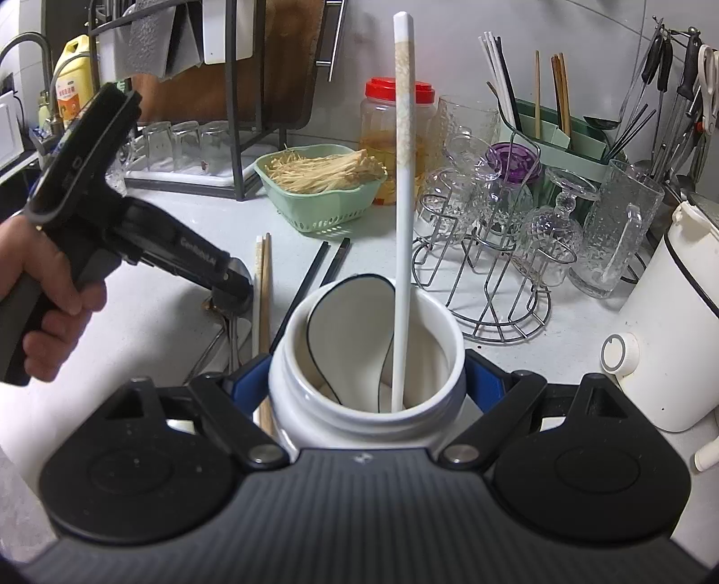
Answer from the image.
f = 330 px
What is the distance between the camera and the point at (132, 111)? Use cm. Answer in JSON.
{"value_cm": 13.6}
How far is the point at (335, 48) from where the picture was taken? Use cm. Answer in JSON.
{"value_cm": 37.8}
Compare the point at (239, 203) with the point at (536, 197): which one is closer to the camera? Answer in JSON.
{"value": "point at (536, 197)"}
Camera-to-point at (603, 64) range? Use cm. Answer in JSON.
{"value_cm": 31.7}
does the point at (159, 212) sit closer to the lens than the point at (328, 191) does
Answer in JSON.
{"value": true}
